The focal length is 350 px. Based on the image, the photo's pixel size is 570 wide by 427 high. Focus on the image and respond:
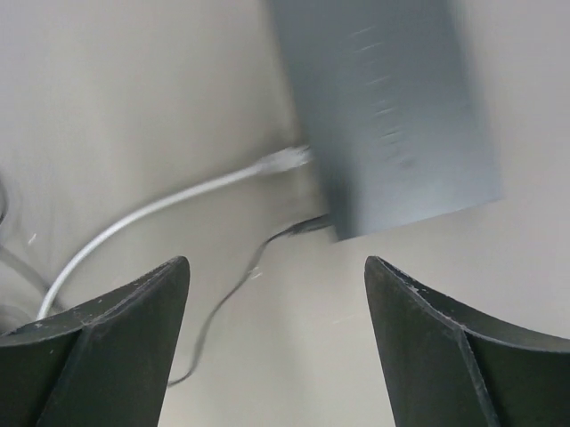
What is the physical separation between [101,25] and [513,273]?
0.329 metres

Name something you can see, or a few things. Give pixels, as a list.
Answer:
- grey switch (383, 116)
- thin black wire (305, 225)

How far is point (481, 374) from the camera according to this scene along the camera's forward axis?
0.063 m

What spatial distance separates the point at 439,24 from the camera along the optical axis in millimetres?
201

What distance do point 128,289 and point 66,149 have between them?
209mm

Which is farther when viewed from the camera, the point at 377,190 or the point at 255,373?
the point at 255,373

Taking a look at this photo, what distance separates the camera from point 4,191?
0.272m

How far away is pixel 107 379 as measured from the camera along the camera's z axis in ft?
0.259

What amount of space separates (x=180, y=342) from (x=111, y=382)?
20.3cm

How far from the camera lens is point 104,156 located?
25.6 centimetres

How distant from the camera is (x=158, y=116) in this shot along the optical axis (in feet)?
0.806

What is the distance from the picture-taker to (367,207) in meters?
0.217

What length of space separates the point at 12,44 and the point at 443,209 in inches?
12.70

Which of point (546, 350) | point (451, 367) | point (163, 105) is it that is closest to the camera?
point (546, 350)

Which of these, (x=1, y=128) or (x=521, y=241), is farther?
(x=1, y=128)

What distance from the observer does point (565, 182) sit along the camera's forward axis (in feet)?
0.713

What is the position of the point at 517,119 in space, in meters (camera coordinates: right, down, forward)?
(0.145, -0.060, 0.215)

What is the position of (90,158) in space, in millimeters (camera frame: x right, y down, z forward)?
(-145, -43, 258)
